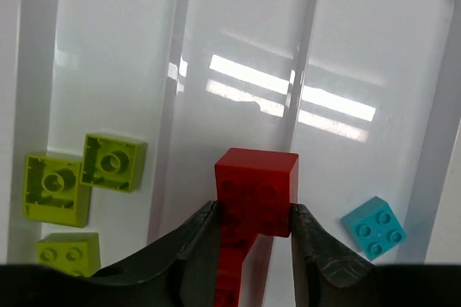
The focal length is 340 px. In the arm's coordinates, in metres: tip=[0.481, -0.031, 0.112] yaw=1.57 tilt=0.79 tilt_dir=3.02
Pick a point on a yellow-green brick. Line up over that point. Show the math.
Yellow-green brick: at (67, 252)
Going straight down, the gripper lands at: (256, 211)
Offset right in the image ~ -0.117 m
Offset up in the image ~ -0.041 m
Image right, in the arm's axes = (cos(yaw), sin(yaw)) = (cos(1.57), sin(1.57)) = (0.001, 1.000)
Image up, in the arm's axes = (-sin(yaw), cos(yaw)) = (-1.000, 0.001)
Move = offset right * image right + offset up * image up = -0.117 * (0.001, 1.000) + (-0.041) * (-1.000, 0.001) = (0.041, -0.117) m
Goal = tip + move = (0.481, -0.031) + (0.041, -0.117) = (0.522, -0.148) m
Distance to move = sqrt(0.041**2 + (-0.117)**2) = 0.124 m
Lined up already (within 0.02 m)? 0.124 >= 0.02, so no
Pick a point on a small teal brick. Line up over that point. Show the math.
Small teal brick: at (373, 225)
Going straight down, the gripper lands at: (256, 211)
Offset right in the image ~ 0.086 m
Offset up in the image ~ -0.028 m
Image right, in the arm's axes = (cos(yaw), sin(yaw)) = (cos(1.57), sin(1.57)) = (0.001, 1.000)
Image up, in the arm's axes = (-sin(yaw), cos(yaw)) = (-1.000, 0.001)
Move = offset right * image right + offset up * image up = 0.086 * (0.001, 1.000) + (-0.028) * (-1.000, 0.001) = (0.028, 0.086) m
Goal = tip + move = (0.481, -0.031) + (0.028, 0.086) = (0.509, 0.055) m
Distance to move = sqrt(0.028**2 + 0.086**2) = 0.090 m
Lined up already (within 0.02 m)? 0.090 >= 0.02, so no
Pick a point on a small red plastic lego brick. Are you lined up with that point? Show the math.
Small red plastic lego brick: at (256, 181)
Going straight down, the gripper lands at: (256, 211)
Offset right in the image ~ -0.001 m
Offset up in the image ~ 0.015 m
Image right, in the arm's axes = (cos(yaw), sin(yaw)) = (cos(1.57), sin(1.57)) = (0.001, 1.000)
Image up, in the arm's axes = (-sin(yaw), cos(yaw)) = (-1.000, 0.001)
Move = offset right * image right + offset up * image up = -0.001 * (0.001, 1.000) + 0.015 * (-1.000, 0.001) = (-0.015, -0.001) m
Goal = tip + move = (0.481, -0.031) + (-0.015, -0.001) = (0.466, -0.032) m
Distance to move = sqrt((-0.015)**2 + (-0.001)**2) = 0.015 m
Lined up (within 0.02 m)? 0.015 < 0.02, so yes
